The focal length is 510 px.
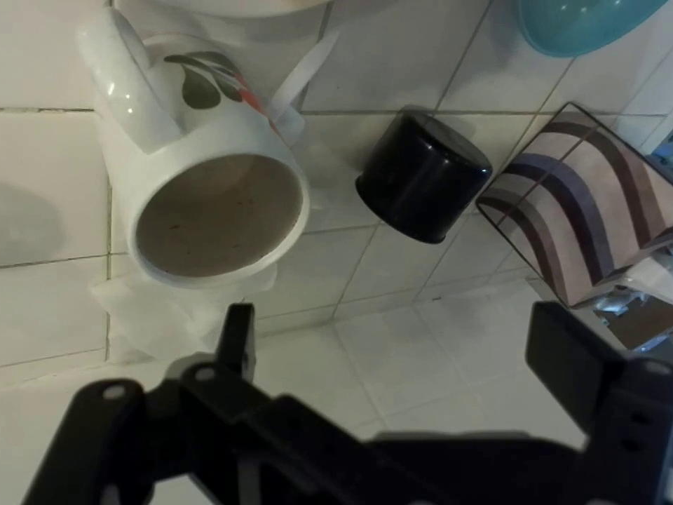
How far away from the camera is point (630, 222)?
39.8 centimetres

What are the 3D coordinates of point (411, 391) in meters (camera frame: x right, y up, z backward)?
(0.075, -0.140, -0.524)

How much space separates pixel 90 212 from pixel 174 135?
145 mm

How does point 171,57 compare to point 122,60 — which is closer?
point 122,60

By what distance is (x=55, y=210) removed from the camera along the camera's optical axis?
29.3cm

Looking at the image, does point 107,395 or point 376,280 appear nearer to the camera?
point 107,395

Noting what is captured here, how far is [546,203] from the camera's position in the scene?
444 millimetres

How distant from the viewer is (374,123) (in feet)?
1.181

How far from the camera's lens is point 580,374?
137 millimetres

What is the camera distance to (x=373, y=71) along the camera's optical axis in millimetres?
325

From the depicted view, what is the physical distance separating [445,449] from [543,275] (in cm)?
38.2

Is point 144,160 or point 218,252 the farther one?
point 218,252

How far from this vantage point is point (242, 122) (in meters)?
0.208

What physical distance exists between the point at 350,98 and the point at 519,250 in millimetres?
219

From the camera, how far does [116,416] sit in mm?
96

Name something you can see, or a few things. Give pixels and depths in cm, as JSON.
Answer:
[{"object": "tissue box", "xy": [573, 189], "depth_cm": 42.8}, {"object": "pot", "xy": [423, 179], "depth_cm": 32.7}]

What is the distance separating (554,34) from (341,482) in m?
0.317

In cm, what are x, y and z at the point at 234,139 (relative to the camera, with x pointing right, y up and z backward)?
(-4.0, 4.4, -19.8)
